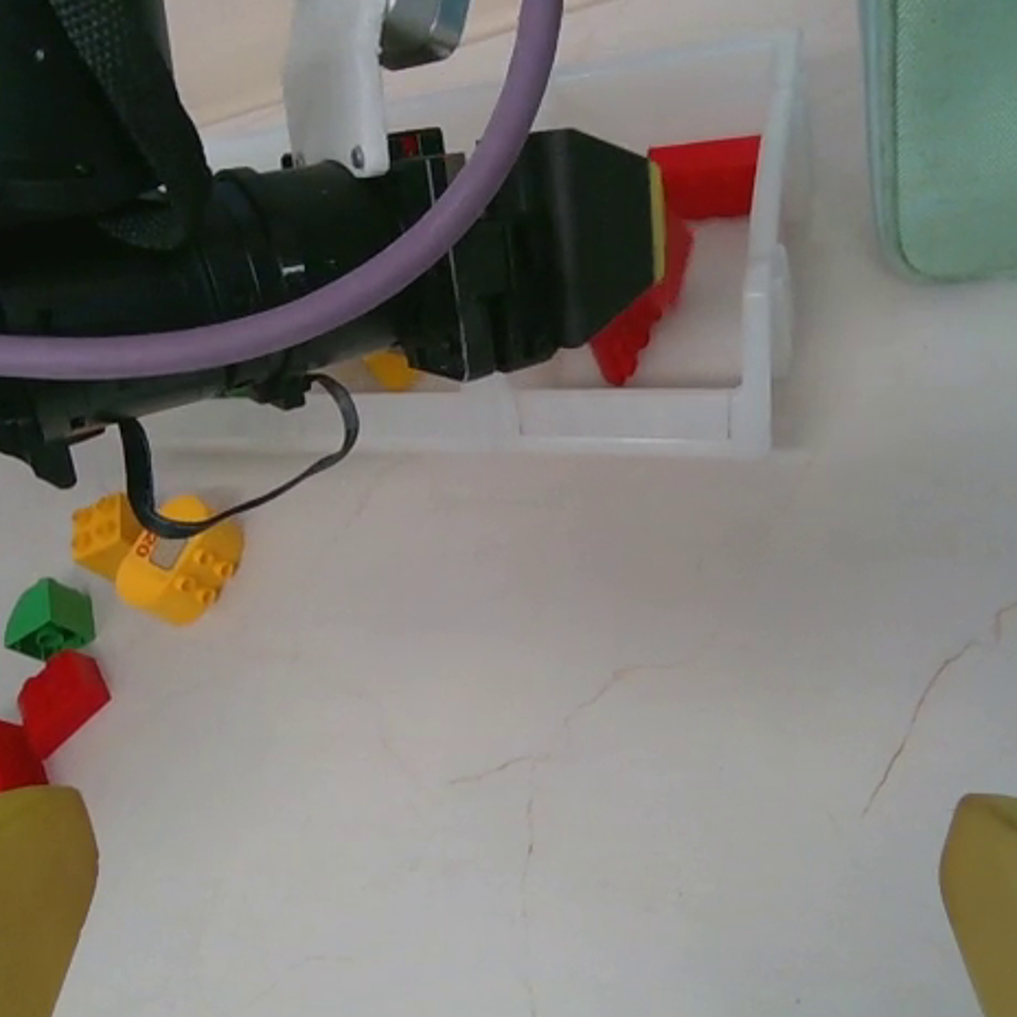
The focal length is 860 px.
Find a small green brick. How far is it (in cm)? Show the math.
Pixel: (51, 623)
Edges: (14, 607), (92, 641)
Size in pixels = sqrt((92 - 14)^2 + (641 - 607)^2) = 85 px
Physical size: about 4.3 cm
Distance from the camera = focal length * physical size / size in pixels = 860 * 4.3 / 85 = 43.5 cm
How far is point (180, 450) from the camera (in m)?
0.509
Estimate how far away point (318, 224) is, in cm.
22.5
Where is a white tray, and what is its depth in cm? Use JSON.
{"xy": [698, 395], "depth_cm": 33.6}
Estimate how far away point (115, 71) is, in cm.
16.8
